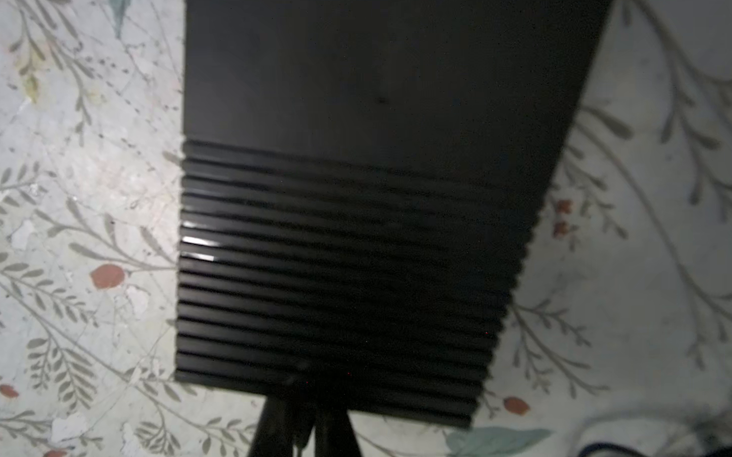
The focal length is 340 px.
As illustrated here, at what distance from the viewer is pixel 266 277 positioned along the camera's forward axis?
70 mm

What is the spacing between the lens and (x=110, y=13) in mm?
66

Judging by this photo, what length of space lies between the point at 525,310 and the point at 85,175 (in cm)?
12.6

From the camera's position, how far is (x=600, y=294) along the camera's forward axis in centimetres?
10.7

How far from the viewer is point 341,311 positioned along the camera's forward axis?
73 mm

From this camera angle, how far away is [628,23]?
82mm

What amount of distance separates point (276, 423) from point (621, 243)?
9.6cm

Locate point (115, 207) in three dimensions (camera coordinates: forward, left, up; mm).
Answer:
(82, 69, 5)

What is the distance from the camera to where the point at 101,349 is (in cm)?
9.7

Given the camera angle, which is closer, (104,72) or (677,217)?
(104,72)

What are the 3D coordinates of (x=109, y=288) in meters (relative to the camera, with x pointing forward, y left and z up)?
(0.090, 0.076, -0.017)

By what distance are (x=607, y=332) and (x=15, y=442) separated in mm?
197

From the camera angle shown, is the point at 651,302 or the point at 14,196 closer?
the point at 14,196

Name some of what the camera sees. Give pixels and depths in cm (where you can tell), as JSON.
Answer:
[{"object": "switch", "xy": [390, 61]}, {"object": "thin black plug lead", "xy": [300, 442], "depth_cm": 7.0}]

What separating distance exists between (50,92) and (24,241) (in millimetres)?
43

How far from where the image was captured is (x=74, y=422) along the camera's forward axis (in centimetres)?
10.7

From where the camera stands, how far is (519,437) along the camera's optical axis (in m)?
0.124
